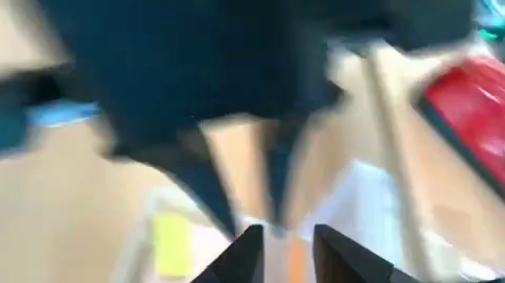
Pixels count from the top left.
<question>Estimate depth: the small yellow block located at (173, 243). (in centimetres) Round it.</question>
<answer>about 26 centimetres</answer>
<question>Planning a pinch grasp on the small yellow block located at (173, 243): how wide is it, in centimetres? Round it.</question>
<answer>about 3 centimetres</answer>
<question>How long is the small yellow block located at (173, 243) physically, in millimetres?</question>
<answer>about 51 millimetres</answer>
